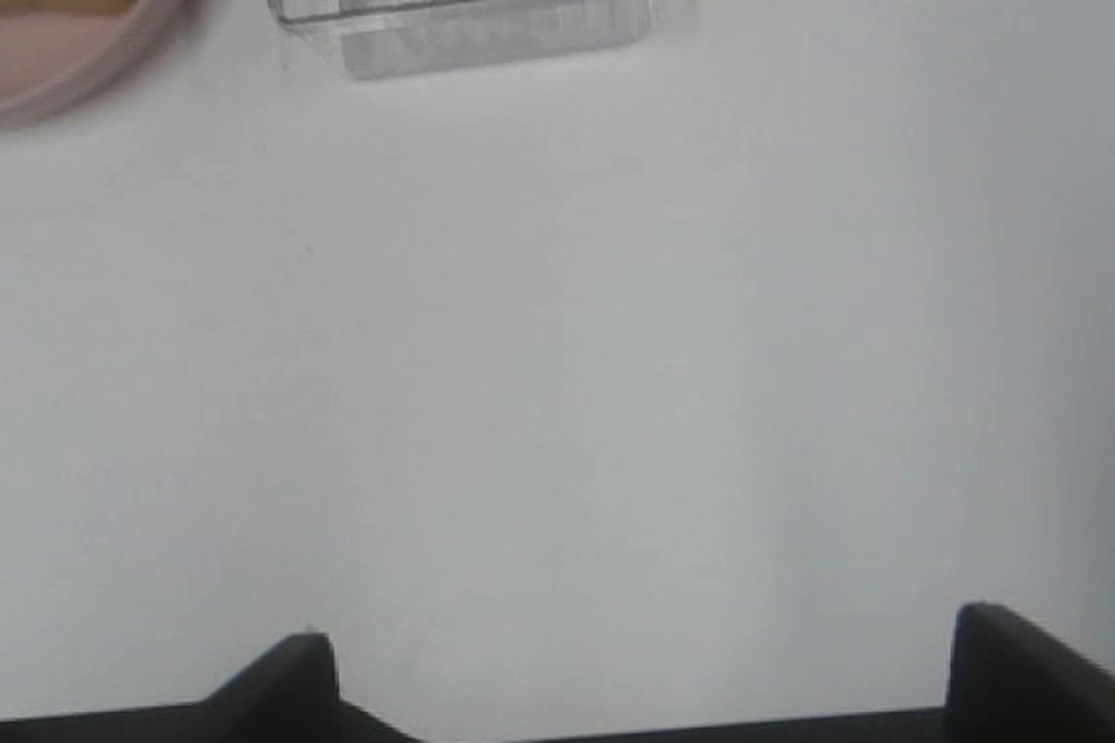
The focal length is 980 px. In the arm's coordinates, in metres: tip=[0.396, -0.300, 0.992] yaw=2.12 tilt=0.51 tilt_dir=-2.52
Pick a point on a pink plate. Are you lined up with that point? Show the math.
Pink plate: at (59, 57)
Going straight down, the gripper lands at: (638, 613)
Gap right in the image ≈ -0.231 m
Gap up in the image ≈ 0.219 m
Image right, in the arm's axes = (cos(yaw), sin(yaw)) = (cos(2.12), sin(2.12)) = (-0.522, 0.853)
Image up, in the arm's axes = (-sin(yaw), cos(yaw)) = (-0.853, -0.522)
Move = gap right × image right + gap up × image up = -0.231 × (-0.522, 0.853) + 0.219 × (-0.853, -0.522) = (-0.066, -0.311) m
Target = tip + move = (0.396, -0.300) + (-0.066, -0.311) = (0.330, -0.611) m
Length of the move = √((-0.066)² + (-0.311)²) = 0.318 m
Lined up (within 0.02 m)? 0.318 ≥ 0.02, so no
